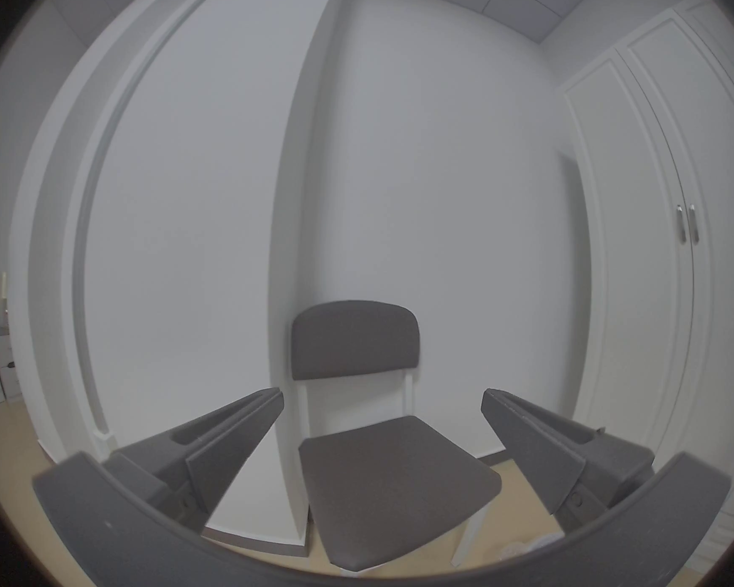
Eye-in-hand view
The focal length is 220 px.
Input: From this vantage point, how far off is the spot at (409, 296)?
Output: Around 0.712 m
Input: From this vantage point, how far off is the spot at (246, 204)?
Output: Around 0.379 m
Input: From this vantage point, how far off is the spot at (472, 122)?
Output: Around 0.718 m
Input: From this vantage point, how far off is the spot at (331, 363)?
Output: Around 0.551 m
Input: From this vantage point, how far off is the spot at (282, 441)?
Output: Around 0.437 m
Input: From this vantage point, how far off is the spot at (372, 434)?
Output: Around 0.552 m
